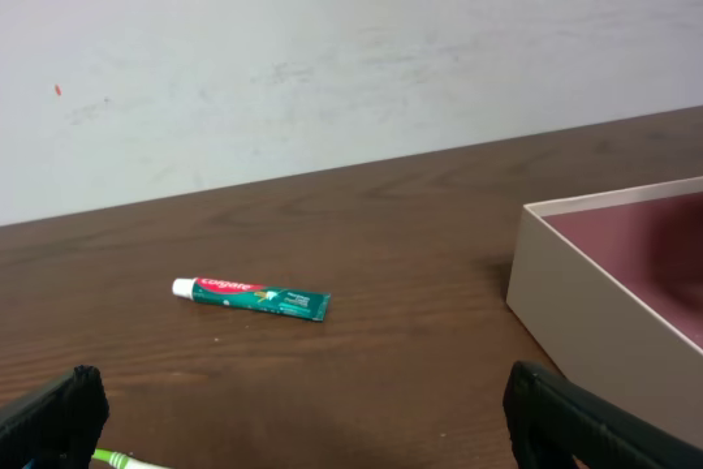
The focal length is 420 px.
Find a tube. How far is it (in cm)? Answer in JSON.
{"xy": [296, 304], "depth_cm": 36.3}
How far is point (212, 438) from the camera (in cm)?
27.9
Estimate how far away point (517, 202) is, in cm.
48.6
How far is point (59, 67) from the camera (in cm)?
51.7
